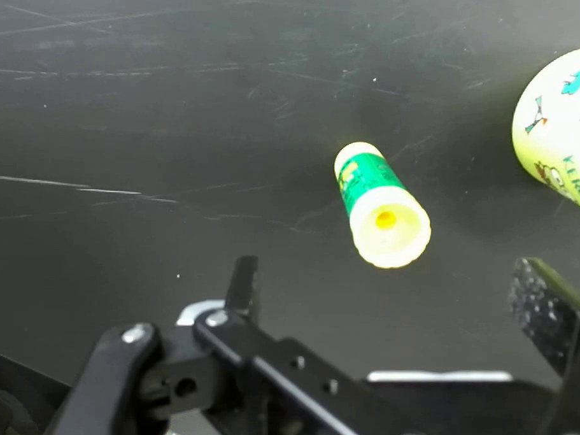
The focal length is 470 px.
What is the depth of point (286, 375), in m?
0.087
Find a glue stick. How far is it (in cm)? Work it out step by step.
Pixel: (390, 227)
Opposite edges: (350, 225), (402, 186)
Size in pixels = sqrt((402 - 350)**2 + (225 - 186)**2) = 65 px
Real size ~ 2.7 cm
Distance from the camera = focal length * real size / size in pixels = 470 * 2.7 / 65 = 19.5 cm
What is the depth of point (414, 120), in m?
0.285
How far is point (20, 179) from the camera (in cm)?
29.7
